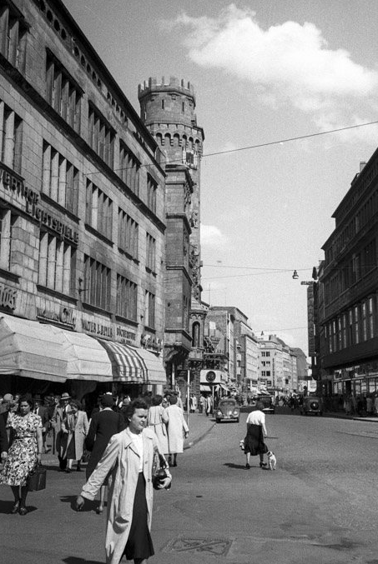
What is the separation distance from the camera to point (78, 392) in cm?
2765

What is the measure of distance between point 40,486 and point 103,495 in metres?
1.25

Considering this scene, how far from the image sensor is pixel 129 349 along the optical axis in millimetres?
33057

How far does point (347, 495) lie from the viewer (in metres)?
12.1

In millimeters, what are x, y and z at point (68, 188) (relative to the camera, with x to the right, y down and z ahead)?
(-4981, -3874, 28074)

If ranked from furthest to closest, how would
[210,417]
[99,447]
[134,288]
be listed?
1. [210,417]
2. [134,288]
3. [99,447]

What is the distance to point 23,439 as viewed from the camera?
35.0 feet

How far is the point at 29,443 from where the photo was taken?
419 inches

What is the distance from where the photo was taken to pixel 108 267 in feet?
107

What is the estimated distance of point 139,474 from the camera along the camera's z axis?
21.0 feet

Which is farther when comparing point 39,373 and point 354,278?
point 354,278

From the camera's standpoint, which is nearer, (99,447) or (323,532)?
(323,532)

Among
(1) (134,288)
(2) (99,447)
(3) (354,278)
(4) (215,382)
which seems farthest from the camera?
(4) (215,382)

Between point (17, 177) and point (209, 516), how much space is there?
1497 cm

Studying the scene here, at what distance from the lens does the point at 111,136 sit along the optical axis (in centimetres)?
3450

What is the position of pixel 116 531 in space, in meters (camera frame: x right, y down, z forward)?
(-0.66, 2.29, 6.19)

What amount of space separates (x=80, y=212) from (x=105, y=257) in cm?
387

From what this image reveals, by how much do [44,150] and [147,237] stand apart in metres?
16.3

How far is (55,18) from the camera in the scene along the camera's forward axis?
26.6 m

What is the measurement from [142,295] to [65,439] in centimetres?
2282

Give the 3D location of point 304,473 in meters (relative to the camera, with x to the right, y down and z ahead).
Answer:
(2.64, 4.39, 15.51)

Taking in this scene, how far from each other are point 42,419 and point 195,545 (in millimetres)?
14901

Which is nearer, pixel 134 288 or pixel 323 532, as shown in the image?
pixel 323 532
